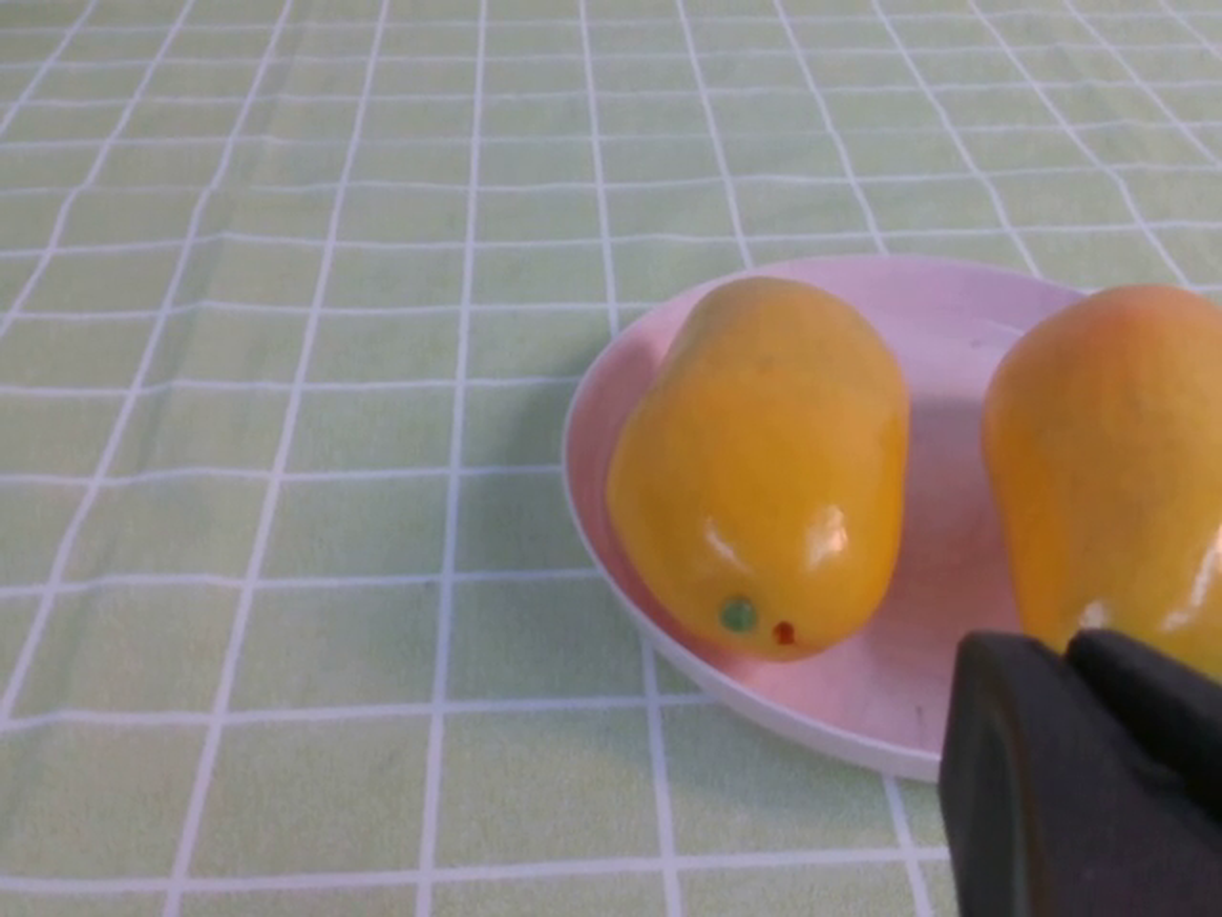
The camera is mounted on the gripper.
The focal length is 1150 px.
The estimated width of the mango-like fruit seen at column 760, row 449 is 2.6 inches.
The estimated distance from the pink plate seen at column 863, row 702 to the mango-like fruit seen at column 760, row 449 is 2.6 inches.
